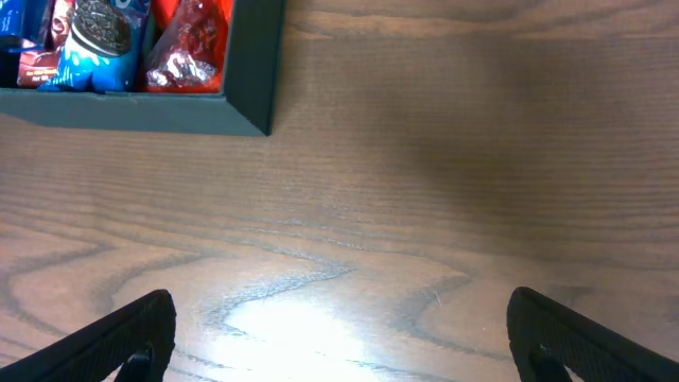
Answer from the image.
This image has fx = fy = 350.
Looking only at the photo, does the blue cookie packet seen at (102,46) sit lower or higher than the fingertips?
In the photo, the blue cookie packet seen at (102,46) appears higher than the fingertips.
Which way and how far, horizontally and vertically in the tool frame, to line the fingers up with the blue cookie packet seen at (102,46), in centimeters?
The sideways and vertical offset from the gripper's axis to the blue cookie packet seen at (102,46) is 15.0 centimeters left and 6.4 centimeters up.
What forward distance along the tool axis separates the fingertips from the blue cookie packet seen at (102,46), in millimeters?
The blue cookie packet seen at (102,46): 162 millimeters.
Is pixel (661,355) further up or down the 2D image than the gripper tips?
In the 2D image, pixel (661,355) appears further down.
